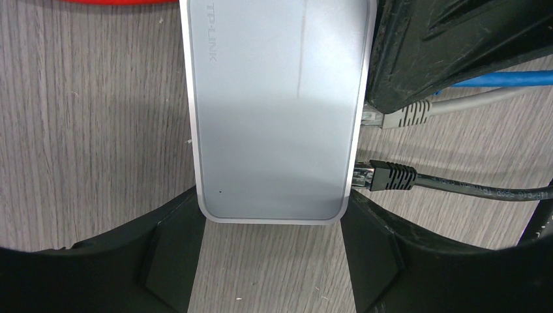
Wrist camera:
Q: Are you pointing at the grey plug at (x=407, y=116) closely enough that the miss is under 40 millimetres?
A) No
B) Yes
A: A
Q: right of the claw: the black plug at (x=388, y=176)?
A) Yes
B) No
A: A
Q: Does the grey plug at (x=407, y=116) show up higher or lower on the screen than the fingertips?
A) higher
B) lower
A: A
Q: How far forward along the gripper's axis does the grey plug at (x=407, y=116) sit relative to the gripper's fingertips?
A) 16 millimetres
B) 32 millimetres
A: A
